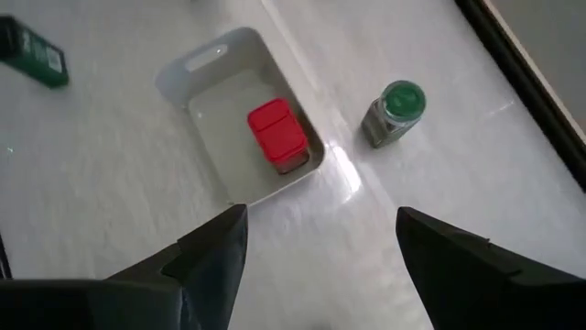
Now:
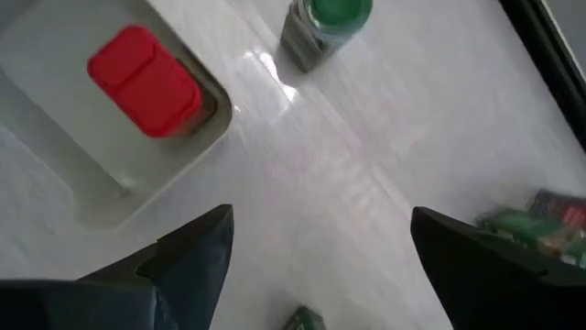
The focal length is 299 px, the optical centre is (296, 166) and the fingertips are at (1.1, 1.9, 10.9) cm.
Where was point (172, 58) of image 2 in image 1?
[295, 119]
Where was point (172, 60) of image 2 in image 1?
[295, 120]
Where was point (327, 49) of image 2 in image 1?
[393, 131]
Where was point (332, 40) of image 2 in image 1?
[397, 125]
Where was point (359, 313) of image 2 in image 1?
out of view
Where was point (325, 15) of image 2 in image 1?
[394, 108]
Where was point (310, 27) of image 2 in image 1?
[384, 115]
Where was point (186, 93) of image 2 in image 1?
[299, 139]
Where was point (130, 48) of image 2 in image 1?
[274, 109]
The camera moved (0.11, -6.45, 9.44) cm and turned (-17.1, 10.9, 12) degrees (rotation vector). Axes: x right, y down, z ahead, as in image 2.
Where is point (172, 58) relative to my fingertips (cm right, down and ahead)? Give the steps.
Match in image 1: (295, 119)
Lens distortion: small
Without the rotation = (295, 119) rotated by (17.1, -10.9, -12) degrees = (213, 26)
Shift in x = 213 - 172 = 41 px
Pixels from centre = 213 - 296 = -83 px
Depth = (focal length * move right - pixels from centre * move ahead) / shift = (299 * 0.11 - (-83) * 9.44) / 41 = (32.89 - (-783.52)) / 41 = 816.41 / 41 = 19.9 cm
Right of the camera = (x - centre x) * depth / focal length = (172 - 296) * 19.9 / 299 = -8.3 cm
Down from the camera = (y - centre y) * depth / focal length = (58 - 166) * 19.9 / 299 = -7.2 cm
From the fingertips = (right, down, depth) - fingertips = (-8.3, -7.2, 19.9) - (1.1, 1.9, 10.9) = (-9.4, -9.1, 9.0) cm
Between the fingers? no
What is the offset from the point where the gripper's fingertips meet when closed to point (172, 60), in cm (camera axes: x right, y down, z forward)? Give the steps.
Match in image 1: (295, 120)
Lens distortion: small
Without the rotation = (295, 120) rotated by (17.1, -10.9, -12) degrees = (213, 27)
Shift in x = 213 - 172 = 41 px
Pixels from centre = 213 - 296 = -83 px
Depth = (focal length * move right - pixels from centre * move ahead) / shift = (299 * 0.11 - (-83) * 9.44) / 41 = (32.89 - (-783.52)) / 41 = 816.41 / 41 = 19.9 cm
Right of the camera: about -8.3 cm
Down from the camera: about -7.2 cm
From the fingertips = (right, down, depth) - fingertips = (-8.3, -7.2, 19.9) - (1.1, 1.9, 10.9) = (-9.4, -9.1, 9.0) cm
Between the fingers? no
